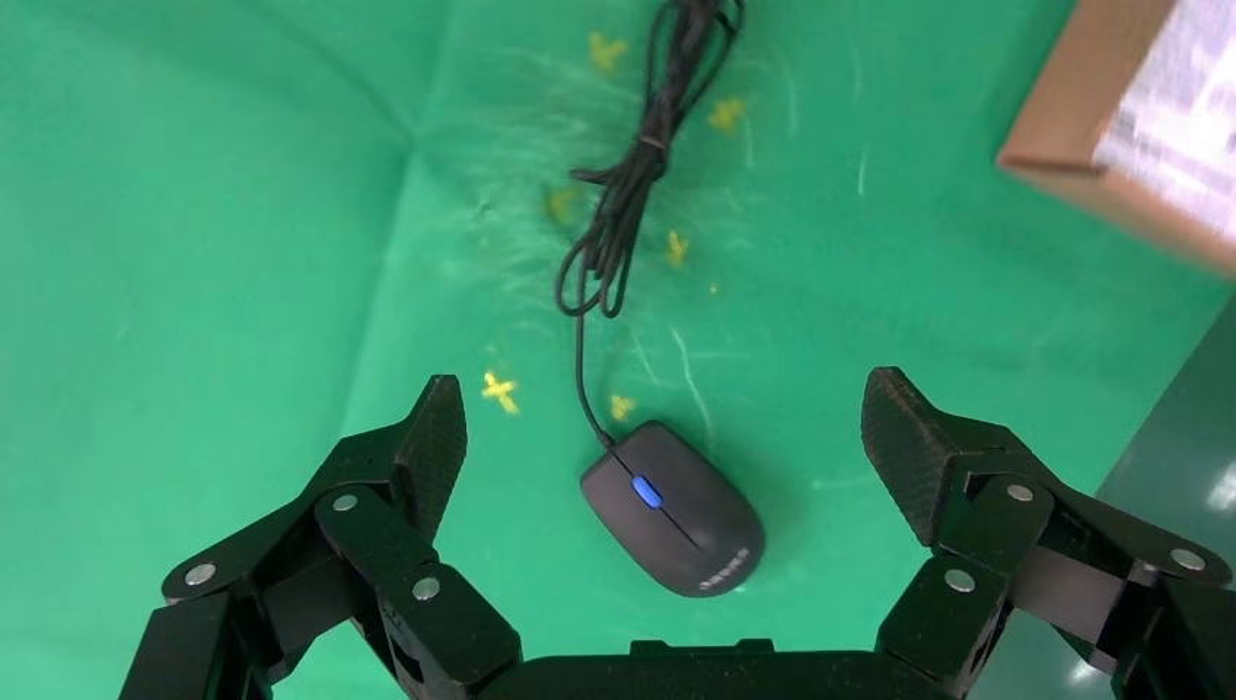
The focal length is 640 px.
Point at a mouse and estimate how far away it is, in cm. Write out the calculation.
Position in the image: (679, 518)
Opposite edges: (633, 557), (719, 472)
Size in the image = √((719 - 633)² + (557 - 472)²) = 121 px
Actual size ≈ 6.0 cm
Distance from the camera = focal length × actual size / size in the image = 640 × 6.0 / 121 = 31.7 cm
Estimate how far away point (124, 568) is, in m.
0.26
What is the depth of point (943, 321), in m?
0.32
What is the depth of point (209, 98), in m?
0.21
